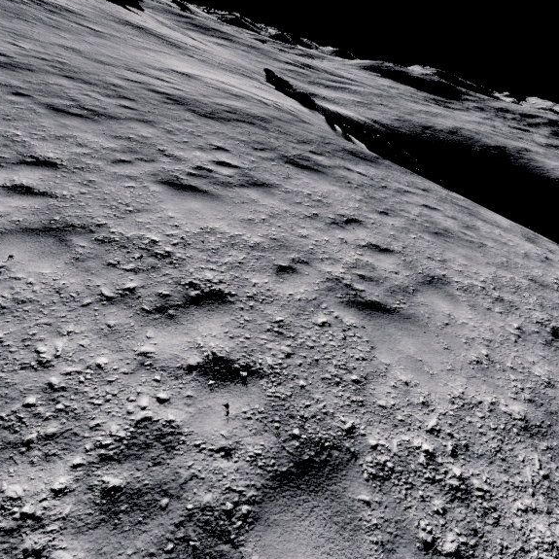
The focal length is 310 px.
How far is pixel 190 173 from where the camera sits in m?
6.54

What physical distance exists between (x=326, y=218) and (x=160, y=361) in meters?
4.60

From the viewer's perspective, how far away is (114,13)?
28183 mm

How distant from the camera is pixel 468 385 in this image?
3.69m

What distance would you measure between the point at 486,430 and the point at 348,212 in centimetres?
497

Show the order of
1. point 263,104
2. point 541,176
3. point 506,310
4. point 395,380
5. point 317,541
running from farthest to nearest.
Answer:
point 541,176 → point 263,104 → point 506,310 → point 395,380 → point 317,541

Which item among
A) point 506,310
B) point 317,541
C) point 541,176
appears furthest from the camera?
point 541,176

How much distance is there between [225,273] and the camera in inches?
166

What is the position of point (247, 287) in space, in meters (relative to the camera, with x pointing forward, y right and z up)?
(4.11, -0.42, -0.10)

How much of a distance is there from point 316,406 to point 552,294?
6441 millimetres

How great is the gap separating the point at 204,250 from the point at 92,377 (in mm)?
2294

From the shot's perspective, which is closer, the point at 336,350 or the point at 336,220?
the point at 336,350

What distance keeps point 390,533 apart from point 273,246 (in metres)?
3.81

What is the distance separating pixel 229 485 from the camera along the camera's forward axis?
90.3 inches

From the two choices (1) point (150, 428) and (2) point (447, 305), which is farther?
(2) point (447, 305)

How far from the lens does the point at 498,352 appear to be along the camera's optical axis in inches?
171

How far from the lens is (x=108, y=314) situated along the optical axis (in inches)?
127

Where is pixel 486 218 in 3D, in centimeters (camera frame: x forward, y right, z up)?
(1020, 687, 203)

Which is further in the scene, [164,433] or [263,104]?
[263,104]

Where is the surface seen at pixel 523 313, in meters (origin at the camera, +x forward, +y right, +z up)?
(5.44, 4.33, -0.60)

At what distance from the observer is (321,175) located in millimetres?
8705

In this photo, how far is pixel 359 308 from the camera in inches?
171

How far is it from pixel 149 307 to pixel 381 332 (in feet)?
9.39
